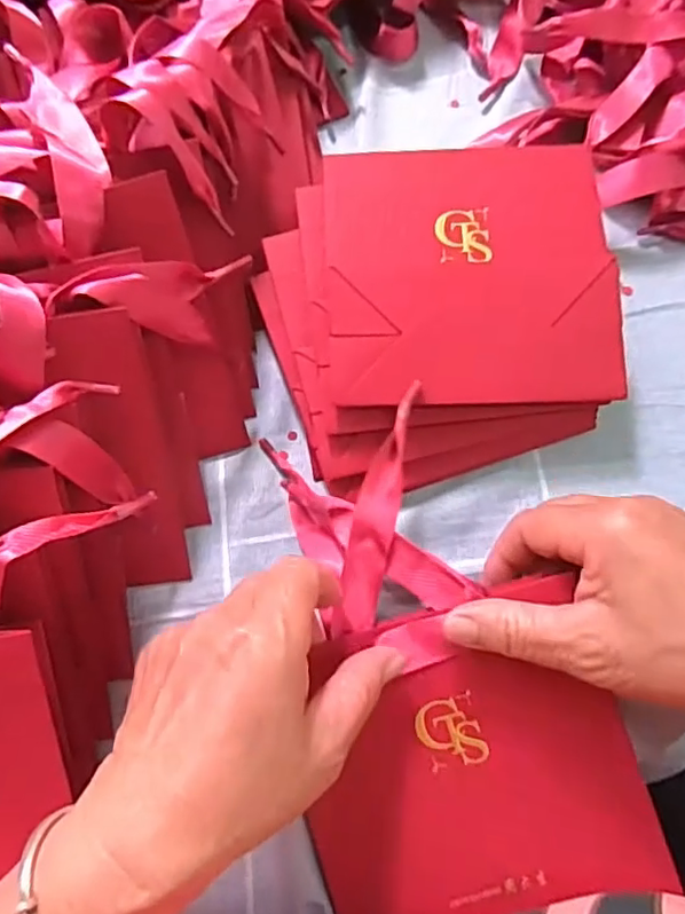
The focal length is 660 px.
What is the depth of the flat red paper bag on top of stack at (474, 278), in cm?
32.7
